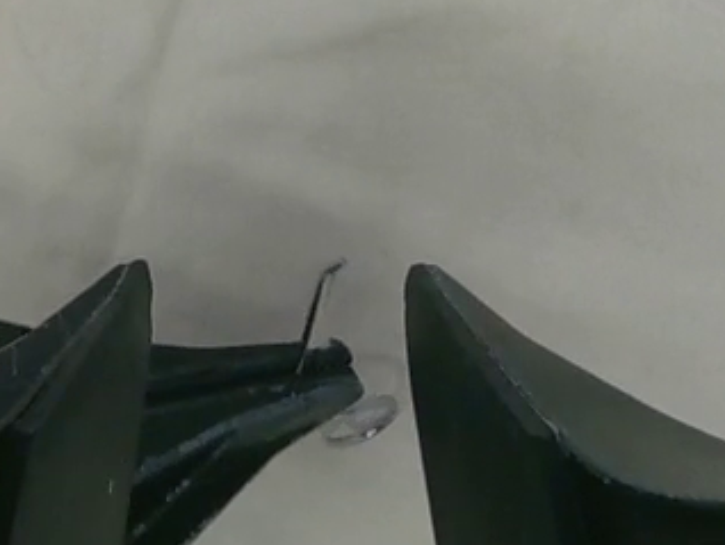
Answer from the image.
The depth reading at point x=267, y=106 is 26.9 cm.
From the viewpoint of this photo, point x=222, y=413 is 20.4 cm away.
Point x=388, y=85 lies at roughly 26.0 cm from the camera.
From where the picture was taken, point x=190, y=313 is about 29.1 cm away.
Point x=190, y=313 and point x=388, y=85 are 9.8 cm apart.
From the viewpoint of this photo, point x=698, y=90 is 24.4 cm away.
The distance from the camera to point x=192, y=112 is 27.5 cm.
